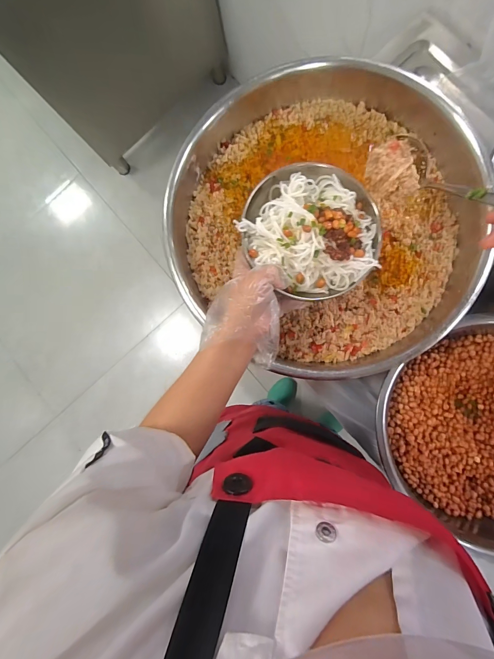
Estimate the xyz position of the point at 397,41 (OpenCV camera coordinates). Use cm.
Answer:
(30.6, -58.5, 66.1)

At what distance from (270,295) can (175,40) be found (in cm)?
152.9

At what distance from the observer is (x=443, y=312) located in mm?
470

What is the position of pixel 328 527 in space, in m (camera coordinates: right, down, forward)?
(0.057, 0.139, 0.230)

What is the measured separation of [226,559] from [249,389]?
115.6 cm

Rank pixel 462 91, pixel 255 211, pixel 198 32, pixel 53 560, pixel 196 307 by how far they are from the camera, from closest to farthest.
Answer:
pixel 53 560 → pixel 255 211 → pixel 196 307 → pixel 462 91 → pixel 198 32

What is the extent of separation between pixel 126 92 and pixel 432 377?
1569 mm

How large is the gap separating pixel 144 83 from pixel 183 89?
195mm

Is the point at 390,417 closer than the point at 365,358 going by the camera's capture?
No

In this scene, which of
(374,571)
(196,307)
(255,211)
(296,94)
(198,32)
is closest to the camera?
(374,571)

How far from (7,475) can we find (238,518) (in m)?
1.401

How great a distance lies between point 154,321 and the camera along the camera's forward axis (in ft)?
4.900

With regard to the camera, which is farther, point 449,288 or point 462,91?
point 462,91

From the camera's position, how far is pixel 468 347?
0.548 meters

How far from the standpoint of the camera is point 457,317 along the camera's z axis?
0.435 m

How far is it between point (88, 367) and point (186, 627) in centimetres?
149.4

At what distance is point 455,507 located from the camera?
52.8 cm

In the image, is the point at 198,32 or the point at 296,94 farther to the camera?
the point at 198,32

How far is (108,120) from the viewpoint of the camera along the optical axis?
135.6 cm

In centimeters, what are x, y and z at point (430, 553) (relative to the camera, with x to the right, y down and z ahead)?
(12.9, 15.8, 23.0)

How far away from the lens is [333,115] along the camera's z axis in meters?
0.529

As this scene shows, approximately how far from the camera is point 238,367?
37.3 centimetres

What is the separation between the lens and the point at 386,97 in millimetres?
523
